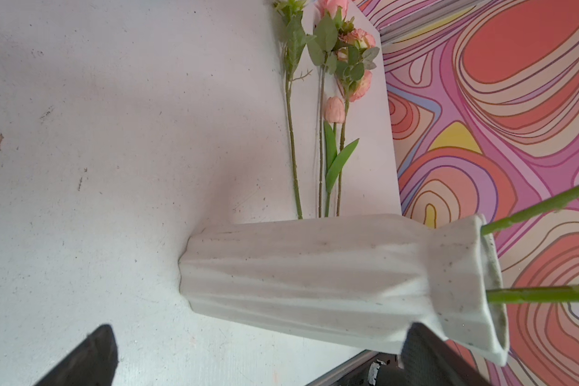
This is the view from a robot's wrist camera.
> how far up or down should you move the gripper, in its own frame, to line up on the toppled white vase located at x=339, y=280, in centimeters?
Down by 4.9 cm.
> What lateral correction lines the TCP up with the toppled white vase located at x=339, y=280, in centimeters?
Right by 4.7 cm.
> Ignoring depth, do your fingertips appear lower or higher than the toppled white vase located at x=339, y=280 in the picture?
Lower.
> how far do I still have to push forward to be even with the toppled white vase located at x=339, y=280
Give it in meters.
0.072 m.
